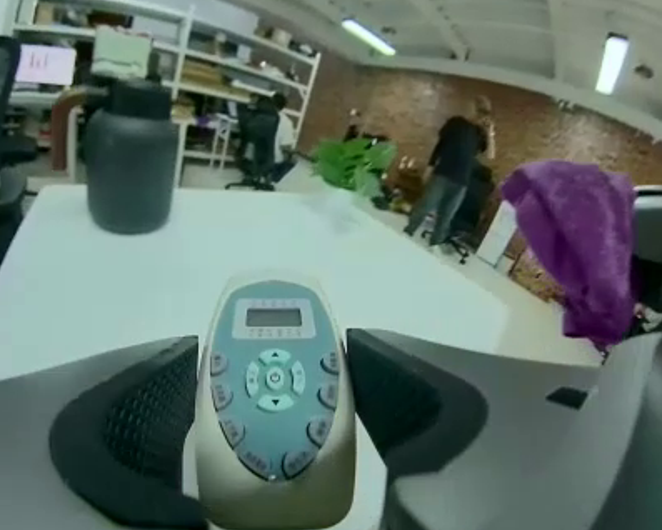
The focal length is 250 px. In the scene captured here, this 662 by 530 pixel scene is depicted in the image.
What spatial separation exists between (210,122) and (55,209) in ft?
9.91

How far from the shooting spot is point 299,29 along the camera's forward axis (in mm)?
2965

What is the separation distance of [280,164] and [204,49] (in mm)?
1845

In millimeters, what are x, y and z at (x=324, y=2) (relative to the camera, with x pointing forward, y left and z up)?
(2516, -125, 3800)

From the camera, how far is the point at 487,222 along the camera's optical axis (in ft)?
11.53

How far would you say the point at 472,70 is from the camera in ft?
10.05

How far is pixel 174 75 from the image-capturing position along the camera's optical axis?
1.92 m

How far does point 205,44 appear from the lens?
206.1cm

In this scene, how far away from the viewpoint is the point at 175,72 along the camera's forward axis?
1.89 meters

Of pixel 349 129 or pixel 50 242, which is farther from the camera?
pixel 349 129

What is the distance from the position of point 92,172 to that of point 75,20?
3686 millimetres

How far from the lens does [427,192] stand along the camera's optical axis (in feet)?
8.57

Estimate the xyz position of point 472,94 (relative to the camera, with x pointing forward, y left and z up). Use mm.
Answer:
(3217, -2331, 2462)

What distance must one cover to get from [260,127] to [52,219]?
7.028 feet

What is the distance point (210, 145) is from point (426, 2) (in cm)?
332.3

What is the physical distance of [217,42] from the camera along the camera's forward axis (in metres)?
2.06

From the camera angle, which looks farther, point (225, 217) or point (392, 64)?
point (392, 64)

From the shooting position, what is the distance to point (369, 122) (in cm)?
444.1

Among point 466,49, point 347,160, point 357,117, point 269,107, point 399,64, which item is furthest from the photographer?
point 357,117

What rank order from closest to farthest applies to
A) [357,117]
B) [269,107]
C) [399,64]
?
[269,107] < [399,64] < [357,117]

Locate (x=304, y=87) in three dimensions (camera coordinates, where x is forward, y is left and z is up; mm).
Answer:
(3146, 301, 2615)

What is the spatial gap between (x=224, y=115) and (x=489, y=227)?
386.0 centimetres

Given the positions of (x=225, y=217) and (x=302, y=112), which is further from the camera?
(x=302, y=112)
